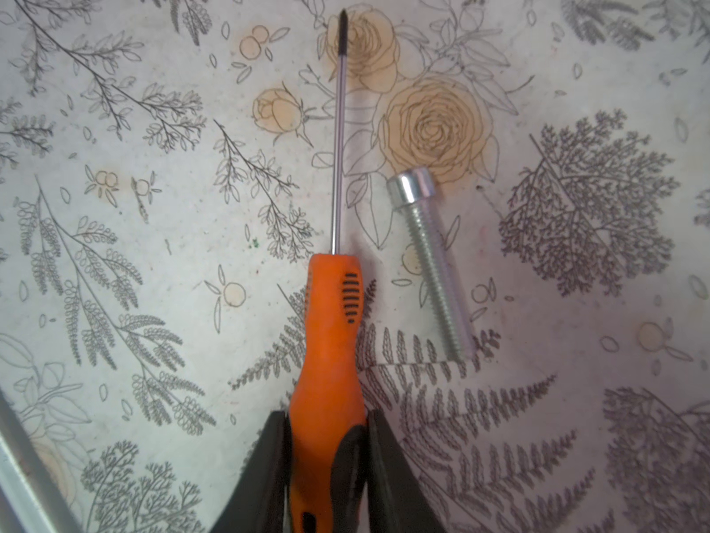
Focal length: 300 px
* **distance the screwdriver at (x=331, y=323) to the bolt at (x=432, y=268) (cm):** 4
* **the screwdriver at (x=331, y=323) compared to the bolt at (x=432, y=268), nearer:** screwdriver
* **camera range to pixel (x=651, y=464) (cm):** 11
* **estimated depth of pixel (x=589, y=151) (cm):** 11
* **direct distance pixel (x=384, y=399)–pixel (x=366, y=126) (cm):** 9
